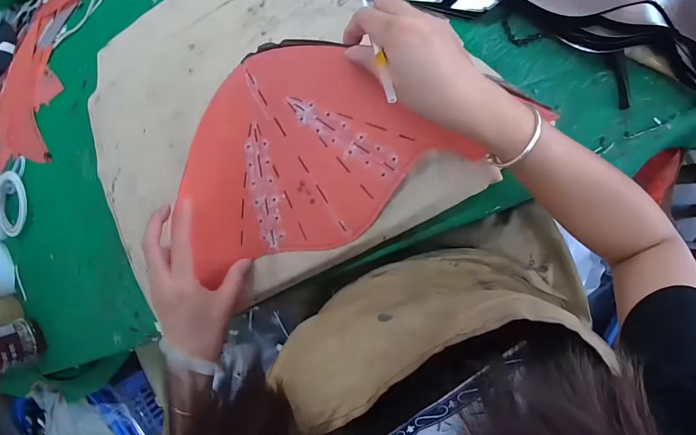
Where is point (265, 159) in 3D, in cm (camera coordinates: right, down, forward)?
(-7.6, -5.0, 34.2)

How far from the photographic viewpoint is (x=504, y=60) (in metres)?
0.360

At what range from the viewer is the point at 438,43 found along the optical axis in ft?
0.751

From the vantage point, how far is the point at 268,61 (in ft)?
1.014

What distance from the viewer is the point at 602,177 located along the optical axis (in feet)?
0.771

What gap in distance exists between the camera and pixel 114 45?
15.74 inches

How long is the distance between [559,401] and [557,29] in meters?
0.350

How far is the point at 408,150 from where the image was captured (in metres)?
0.332

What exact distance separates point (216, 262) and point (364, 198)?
0.152 metres

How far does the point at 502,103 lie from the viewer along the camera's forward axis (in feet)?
0.754

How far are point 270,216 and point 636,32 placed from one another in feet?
1.409

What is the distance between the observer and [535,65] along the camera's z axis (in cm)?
35.6

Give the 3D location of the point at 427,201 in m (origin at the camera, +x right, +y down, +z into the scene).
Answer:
(0.072, -0.014, 0.347)

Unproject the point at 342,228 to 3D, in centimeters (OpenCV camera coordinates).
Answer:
(-0.5, 1.0, 35.6)

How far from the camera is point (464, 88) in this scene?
22.7cm
